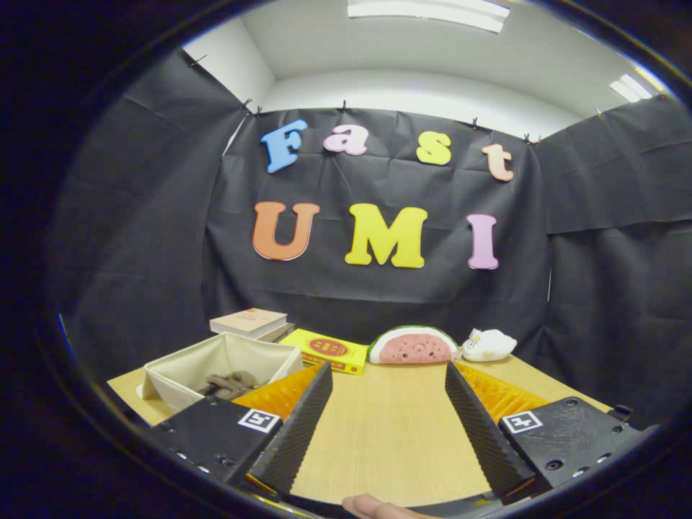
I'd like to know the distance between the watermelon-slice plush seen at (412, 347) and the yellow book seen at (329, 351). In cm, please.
about 25.8 cm
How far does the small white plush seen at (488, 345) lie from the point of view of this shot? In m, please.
about 0.598 m
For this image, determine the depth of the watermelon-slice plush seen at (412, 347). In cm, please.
about 65.1 cm
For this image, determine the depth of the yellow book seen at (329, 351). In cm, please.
about 65.5 cm
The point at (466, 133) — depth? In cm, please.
about 104.0 cm
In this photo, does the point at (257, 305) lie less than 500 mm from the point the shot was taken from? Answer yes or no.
no
